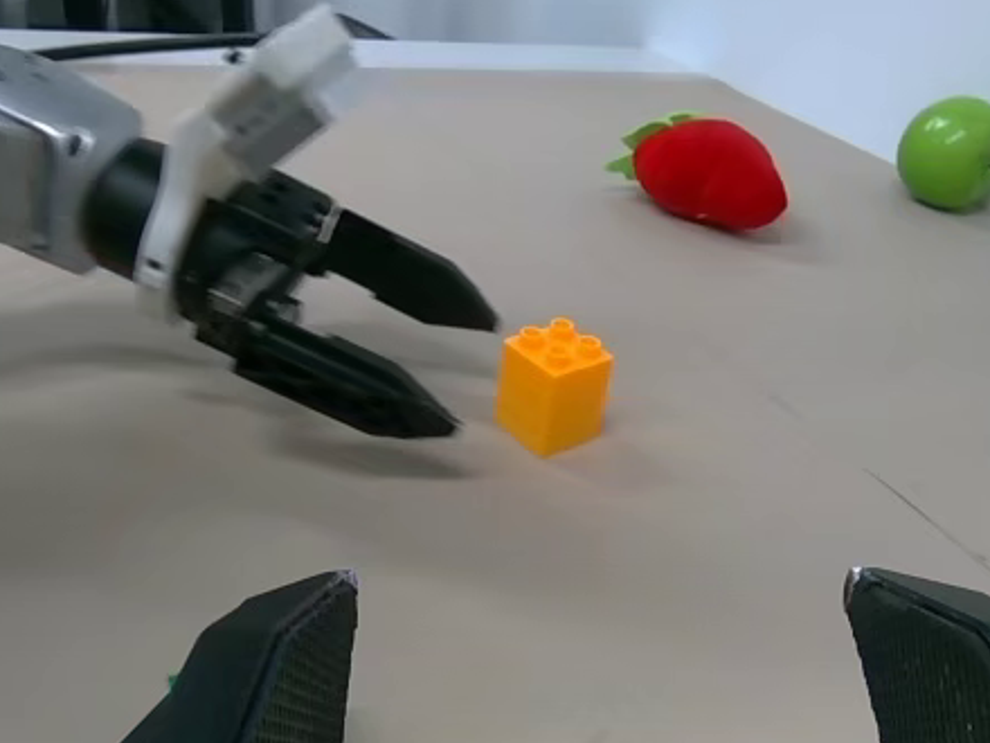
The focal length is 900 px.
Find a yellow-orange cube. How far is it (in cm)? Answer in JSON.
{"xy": [556, 370], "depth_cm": 33.4}
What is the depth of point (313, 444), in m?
0.34
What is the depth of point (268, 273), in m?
0.30
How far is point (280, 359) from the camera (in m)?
0.30
